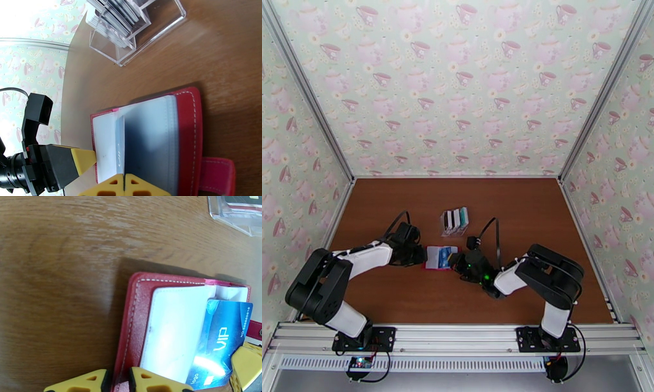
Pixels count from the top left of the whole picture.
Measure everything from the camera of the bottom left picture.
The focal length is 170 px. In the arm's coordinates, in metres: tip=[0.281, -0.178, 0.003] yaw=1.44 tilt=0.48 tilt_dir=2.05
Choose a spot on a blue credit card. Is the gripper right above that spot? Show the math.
Blue credit card: pixel (223, 334)
Where the gripper would land: (125, 370)
Offset right in the image ≈ 0.073 m
Offset up in the image ≈ 0.012 m
Image right, in the arm's axes = (cos(yaw), sin(yaw)) = (cos(1.44), sin(1.44)) = (0.130, 0.991)
Image up, in the arm's axes = (-sin(yaw), cos(yaw)) = (-0.991, 0.130)
Move = offset right × image right + offset up × image up = 0.073 × (0.130, 0.991) + 0.012 × (-0.991, 0.130) = (-0.002, 0.074) m
New position = tip + move = (0.281, -0.178) + (-0.002, 0.074) = (0.279, -0.104) m
Distance to move = √((-0.002)² + 0.074²) = 0.074 m
Lined up (within 0.02 m)? 0.074 ≥ 0.02, so no
